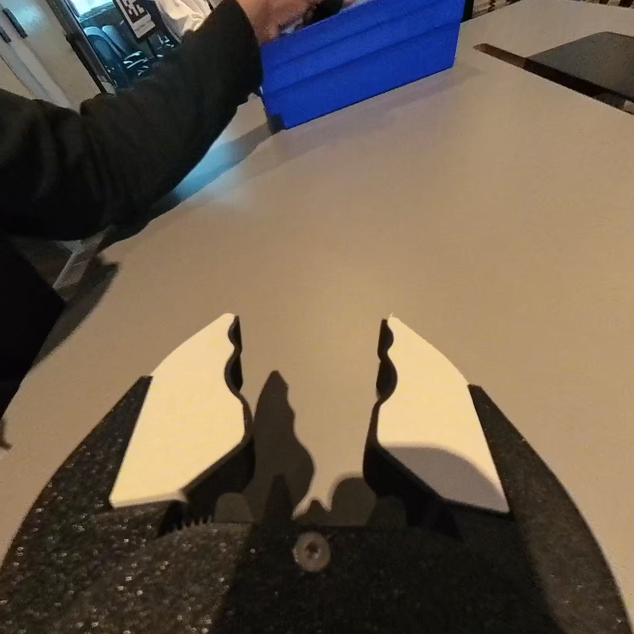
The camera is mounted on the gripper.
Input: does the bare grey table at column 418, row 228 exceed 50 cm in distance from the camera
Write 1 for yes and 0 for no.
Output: 0
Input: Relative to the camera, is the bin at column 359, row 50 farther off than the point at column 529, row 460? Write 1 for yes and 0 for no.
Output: 1
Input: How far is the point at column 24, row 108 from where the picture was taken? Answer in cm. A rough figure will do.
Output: 30
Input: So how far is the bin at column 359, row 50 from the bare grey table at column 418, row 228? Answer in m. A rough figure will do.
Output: 0.33
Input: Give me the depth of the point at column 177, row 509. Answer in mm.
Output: 58
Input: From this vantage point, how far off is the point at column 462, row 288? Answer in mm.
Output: 216
